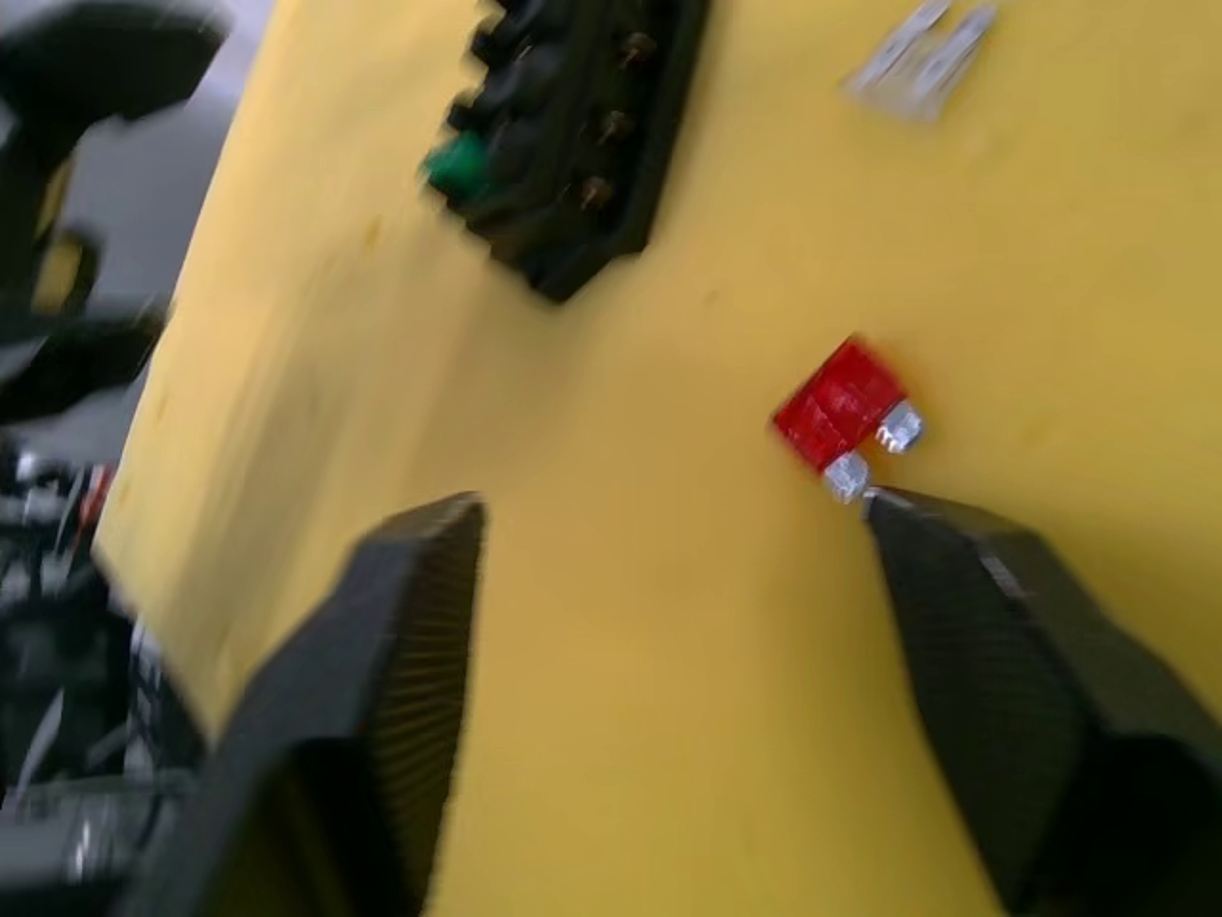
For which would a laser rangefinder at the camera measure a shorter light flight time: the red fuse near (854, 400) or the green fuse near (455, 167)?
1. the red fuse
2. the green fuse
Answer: 1
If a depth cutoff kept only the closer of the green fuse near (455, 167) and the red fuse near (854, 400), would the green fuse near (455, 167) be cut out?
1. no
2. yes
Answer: 2
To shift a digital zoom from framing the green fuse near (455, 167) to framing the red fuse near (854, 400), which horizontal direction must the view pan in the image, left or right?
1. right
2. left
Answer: 1
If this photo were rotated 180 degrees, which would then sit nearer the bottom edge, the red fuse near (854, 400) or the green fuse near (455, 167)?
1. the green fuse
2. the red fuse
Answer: 1
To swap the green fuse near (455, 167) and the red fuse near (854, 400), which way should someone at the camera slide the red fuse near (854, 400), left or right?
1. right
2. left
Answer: 2
